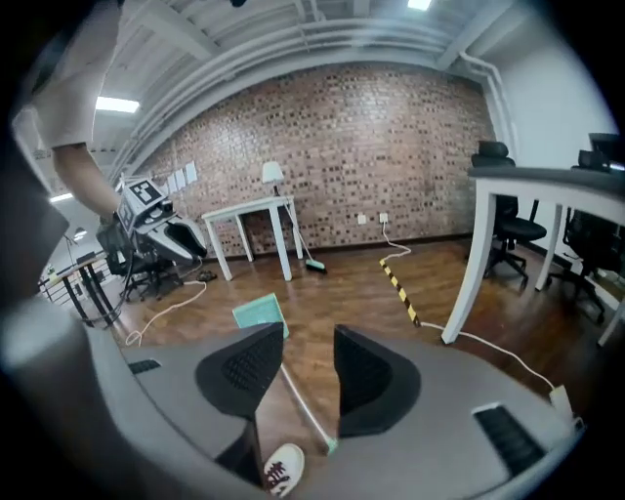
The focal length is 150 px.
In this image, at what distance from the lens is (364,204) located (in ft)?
4.929

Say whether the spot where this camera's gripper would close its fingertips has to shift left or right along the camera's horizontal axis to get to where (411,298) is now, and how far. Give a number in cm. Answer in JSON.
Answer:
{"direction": "right", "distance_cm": 64.1}

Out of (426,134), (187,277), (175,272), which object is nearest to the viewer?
(426,134)

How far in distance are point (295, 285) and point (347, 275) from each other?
17.47 inches

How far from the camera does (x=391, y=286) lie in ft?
3.188

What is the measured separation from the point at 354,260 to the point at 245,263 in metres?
1.379

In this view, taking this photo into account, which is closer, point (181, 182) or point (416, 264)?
point (416, 264)

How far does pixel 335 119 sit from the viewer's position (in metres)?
1.233

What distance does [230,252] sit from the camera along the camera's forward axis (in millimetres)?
1948

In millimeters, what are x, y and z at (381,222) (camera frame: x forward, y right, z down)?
(1538, 771, -301)

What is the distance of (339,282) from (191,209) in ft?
7.525

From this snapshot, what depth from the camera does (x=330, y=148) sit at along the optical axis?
1.354 metres

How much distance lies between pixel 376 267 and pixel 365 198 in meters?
0.735

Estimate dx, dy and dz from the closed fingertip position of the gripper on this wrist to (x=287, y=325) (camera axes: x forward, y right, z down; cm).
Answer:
(68.8, -13.5, 39.2)

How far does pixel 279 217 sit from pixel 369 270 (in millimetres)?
1141

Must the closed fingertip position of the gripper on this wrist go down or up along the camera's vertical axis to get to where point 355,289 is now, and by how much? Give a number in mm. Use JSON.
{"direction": "down", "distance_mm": 240}

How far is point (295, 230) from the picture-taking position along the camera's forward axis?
5.375 feet

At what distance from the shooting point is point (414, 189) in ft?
4.452

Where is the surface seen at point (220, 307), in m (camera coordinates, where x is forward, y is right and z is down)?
(1.014, -0.727, 0.460)

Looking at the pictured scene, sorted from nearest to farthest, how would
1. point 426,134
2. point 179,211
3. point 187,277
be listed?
1. point 426,134
2. point 187,277
3. point 179,211

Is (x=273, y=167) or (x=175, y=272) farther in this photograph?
(x=175, y=272)

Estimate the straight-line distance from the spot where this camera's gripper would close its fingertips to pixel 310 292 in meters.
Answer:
1.014

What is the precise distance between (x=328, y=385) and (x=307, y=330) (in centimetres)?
31.8

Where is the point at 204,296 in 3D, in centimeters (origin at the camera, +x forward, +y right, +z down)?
(117.6, -101.4, 44.6)

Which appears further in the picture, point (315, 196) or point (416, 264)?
point (315, 196)

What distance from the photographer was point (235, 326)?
2.662 feet

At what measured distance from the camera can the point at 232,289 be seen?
1.254 metres
